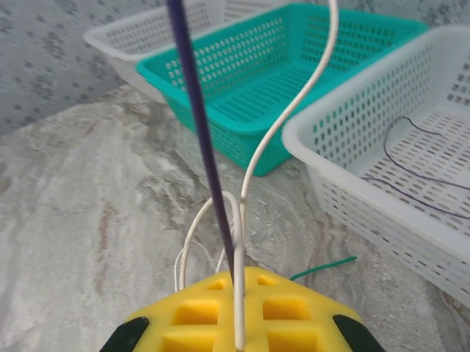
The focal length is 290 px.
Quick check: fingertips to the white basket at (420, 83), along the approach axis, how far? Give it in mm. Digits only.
336
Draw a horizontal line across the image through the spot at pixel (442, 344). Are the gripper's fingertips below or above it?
Above.
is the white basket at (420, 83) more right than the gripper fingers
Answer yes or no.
Yes.
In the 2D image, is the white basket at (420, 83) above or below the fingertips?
Above.
